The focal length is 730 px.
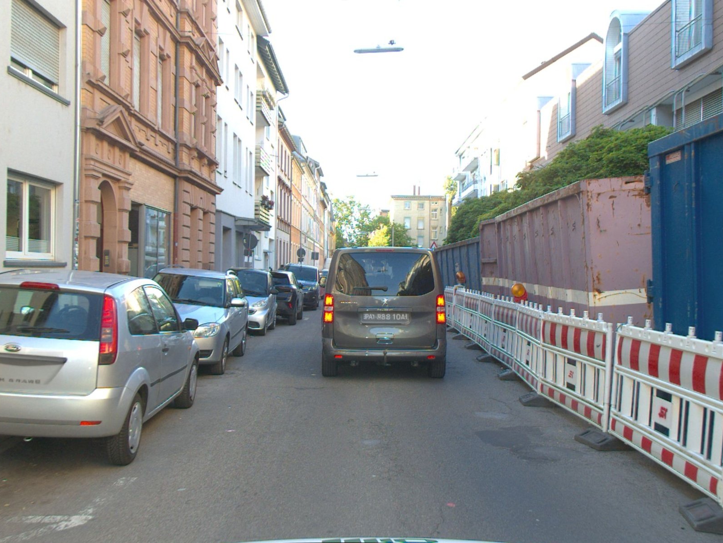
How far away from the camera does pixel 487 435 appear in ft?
23.3

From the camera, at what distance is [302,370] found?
11770 mm

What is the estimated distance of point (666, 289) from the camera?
6.05 meters

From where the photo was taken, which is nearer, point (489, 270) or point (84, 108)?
point (84, 108)

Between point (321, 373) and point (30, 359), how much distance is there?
20.6 feet

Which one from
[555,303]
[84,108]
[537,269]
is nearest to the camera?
[555,303]

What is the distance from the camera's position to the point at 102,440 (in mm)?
5864

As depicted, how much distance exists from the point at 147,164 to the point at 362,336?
10.6 m

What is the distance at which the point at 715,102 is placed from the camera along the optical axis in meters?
25.1

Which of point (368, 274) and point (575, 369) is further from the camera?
point (368, 274)

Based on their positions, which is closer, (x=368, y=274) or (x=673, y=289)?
(x=673, y=289)

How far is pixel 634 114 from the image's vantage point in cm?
2846

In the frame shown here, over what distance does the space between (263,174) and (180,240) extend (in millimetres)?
19577

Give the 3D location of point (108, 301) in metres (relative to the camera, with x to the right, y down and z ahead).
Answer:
(-2.02, 0.22, 5.77)

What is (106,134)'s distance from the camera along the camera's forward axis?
14.7 meters

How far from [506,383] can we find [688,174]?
5523 mm

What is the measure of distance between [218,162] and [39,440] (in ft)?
77.4

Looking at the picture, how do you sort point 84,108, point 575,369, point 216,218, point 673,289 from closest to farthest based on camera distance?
point 673,289
point 575,369
point 84,108
point 216,218

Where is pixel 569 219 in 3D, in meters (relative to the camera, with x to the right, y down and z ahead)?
(2.58, -0.62, 9.16)

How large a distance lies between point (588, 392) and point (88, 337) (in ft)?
16.1

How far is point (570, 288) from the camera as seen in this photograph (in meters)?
9.24

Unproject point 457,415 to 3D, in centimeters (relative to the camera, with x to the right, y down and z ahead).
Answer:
(106, 151, 806)

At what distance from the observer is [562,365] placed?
8.32m
